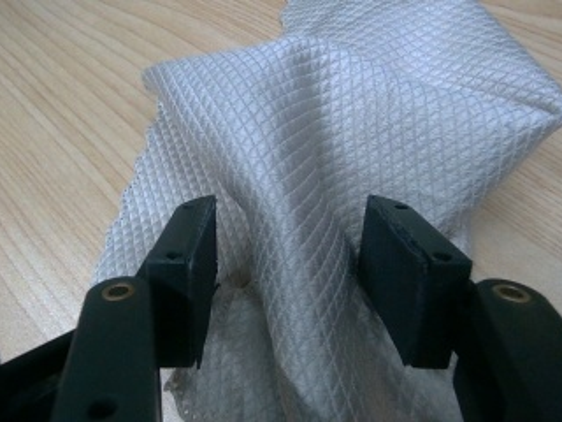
**Question:** camera to the point at (76,167) distance pls
Answer in cm.
**Answer:** 13 centimetres

**Question:** camera to the diamond weave @ (338,148) distance pls
Answer in cm.
**Answer:** 11 centimetres

**Question:** camera to the point at (496,234) distance pls
Answer in cm.
**Answer:** 12 centimetres

